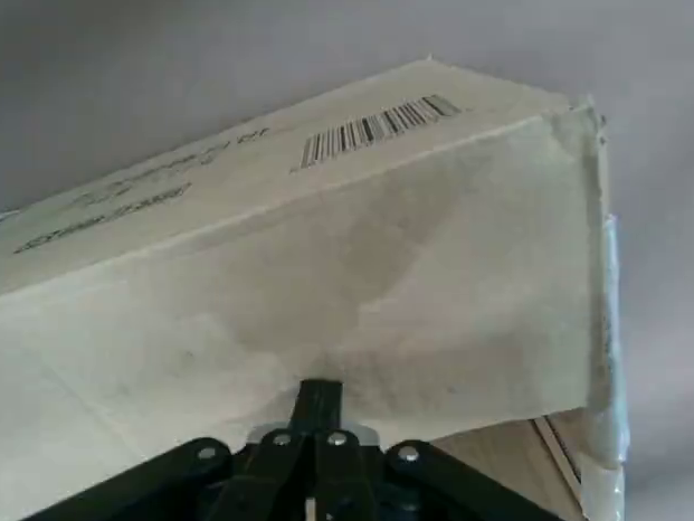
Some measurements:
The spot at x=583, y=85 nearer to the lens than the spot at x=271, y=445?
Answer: no
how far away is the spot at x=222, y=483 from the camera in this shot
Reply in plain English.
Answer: Maybe 3.9 inches.
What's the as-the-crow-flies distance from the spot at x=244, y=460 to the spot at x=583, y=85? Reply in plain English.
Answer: I get 12.4 inches.
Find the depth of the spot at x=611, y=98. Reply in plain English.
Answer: Looks like 11.8 inches.
